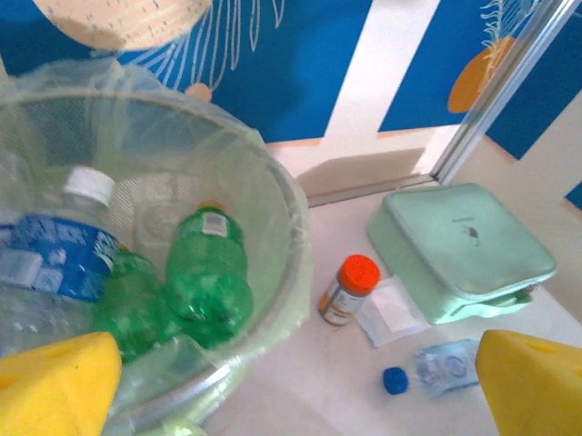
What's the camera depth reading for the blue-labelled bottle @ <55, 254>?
0.215 m
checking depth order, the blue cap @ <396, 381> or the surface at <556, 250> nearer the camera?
The blue cap @ <396, 381>
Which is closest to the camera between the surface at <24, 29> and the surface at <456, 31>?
The surface at <24, 29>
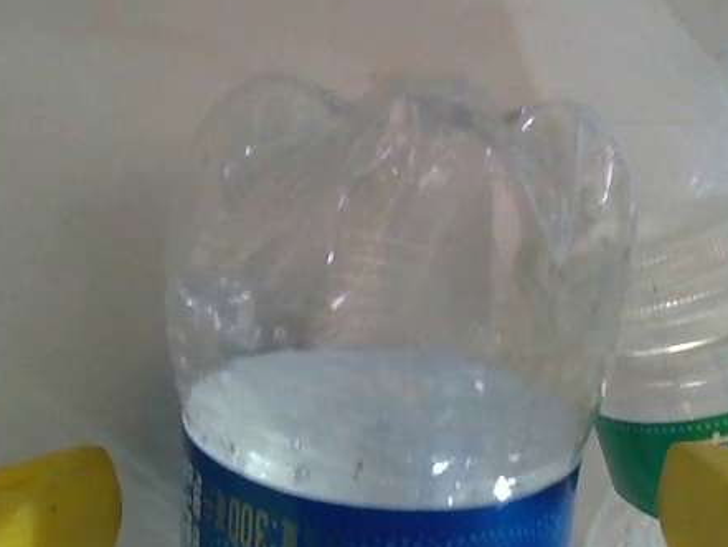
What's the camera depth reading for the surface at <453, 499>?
0.072 m
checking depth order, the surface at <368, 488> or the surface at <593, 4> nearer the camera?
The surface at <368, 488>
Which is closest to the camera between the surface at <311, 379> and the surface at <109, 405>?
The surface at <311, 379>
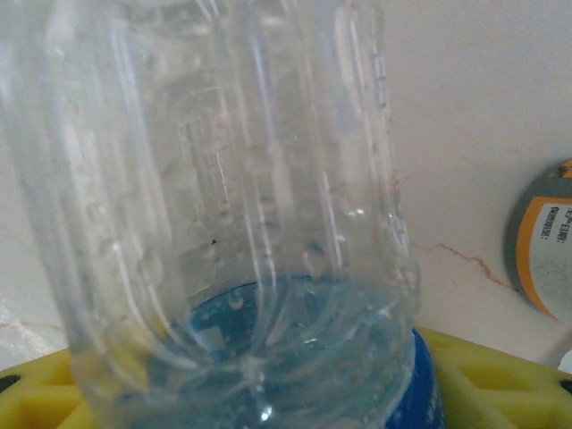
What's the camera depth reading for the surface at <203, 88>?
0.095 m
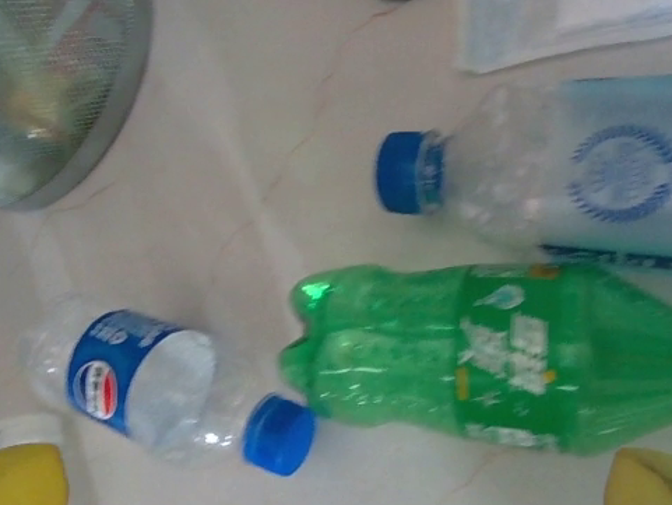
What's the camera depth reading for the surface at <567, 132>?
0.168 m
